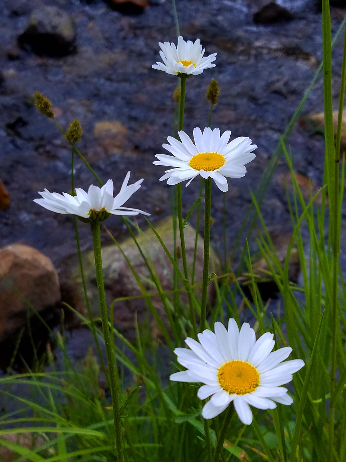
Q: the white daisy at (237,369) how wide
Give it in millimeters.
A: 49 mm
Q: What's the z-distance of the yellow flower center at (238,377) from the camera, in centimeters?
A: 25.9 cm
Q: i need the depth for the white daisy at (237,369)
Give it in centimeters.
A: 26.3 cm
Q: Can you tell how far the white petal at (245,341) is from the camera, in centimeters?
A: 27.5 cm
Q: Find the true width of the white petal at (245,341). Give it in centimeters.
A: 0.7 cm
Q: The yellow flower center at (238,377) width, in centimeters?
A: 1.7 cm
